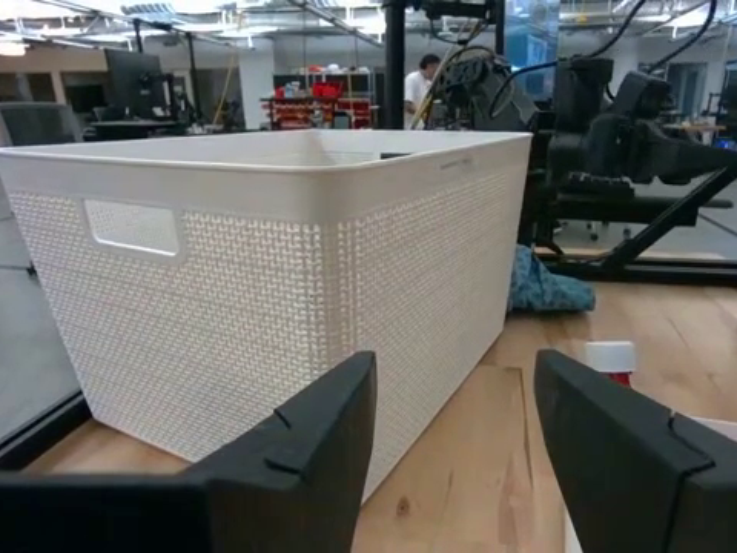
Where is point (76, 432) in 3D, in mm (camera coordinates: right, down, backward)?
(-234, 126, -418)

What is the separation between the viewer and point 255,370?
289 mm

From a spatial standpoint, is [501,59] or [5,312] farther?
[5,312]

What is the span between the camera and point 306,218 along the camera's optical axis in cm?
23.1

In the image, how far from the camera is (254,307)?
0.27 meters

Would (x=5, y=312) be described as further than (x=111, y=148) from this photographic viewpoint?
Yes

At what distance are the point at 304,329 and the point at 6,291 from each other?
147.71 inches

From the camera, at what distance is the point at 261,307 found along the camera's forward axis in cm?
26.6

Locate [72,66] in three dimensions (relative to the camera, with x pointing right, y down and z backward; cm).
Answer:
(-299.0, -213.0, -532.2)

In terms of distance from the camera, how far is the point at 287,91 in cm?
499.5

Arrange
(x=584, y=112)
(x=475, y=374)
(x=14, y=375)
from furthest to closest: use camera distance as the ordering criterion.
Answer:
(x=14, y=375)
(x=584, y=112)
(x=475, y=374)

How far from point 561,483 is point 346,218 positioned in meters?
0.17

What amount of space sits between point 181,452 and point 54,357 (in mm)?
2441

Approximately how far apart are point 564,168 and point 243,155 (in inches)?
15.13

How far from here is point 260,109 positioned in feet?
17.19

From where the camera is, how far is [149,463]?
37.7cm

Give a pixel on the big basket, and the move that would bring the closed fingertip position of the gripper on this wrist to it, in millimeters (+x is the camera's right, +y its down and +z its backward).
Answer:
(272,277), offset (-67, -20, -145)

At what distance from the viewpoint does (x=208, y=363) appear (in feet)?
1.02
